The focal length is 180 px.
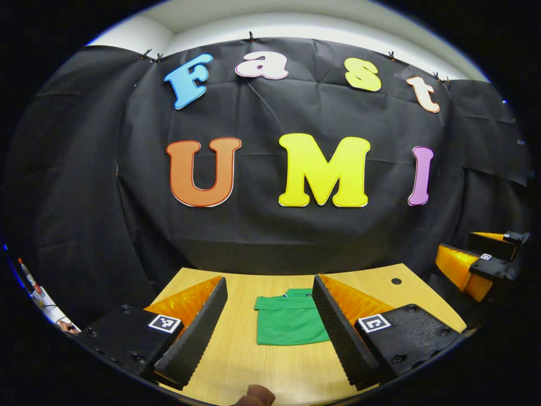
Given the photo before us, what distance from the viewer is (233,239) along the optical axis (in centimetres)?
65.9

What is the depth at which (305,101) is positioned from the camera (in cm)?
55.2

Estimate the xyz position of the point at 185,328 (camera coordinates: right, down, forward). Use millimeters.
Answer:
(-46, 76, 66)

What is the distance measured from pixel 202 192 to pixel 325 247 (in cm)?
52.4

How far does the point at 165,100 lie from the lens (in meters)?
0.544

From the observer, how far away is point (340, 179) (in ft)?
1.993

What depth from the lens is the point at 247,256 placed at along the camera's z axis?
671 mm

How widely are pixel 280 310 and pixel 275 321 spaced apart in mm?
50

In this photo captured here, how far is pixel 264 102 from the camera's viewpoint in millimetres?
561

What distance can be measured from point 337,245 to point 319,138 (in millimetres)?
463

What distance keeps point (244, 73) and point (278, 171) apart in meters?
0.477

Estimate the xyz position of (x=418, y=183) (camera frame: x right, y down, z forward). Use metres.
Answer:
(0.651, -0.101, 0.590)

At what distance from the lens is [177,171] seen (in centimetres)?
61.3

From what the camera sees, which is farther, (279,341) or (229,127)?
(229,127)

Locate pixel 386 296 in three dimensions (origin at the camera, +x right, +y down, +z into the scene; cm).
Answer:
(42.7, 39.1, 47.5)

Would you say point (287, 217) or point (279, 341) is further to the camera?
point (287, 217)

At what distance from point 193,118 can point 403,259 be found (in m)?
1.183

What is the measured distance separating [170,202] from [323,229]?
1.976 feet

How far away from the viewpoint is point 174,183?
62.0 centimetres

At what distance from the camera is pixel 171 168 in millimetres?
612

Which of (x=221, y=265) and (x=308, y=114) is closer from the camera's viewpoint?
(x=308, y=114)
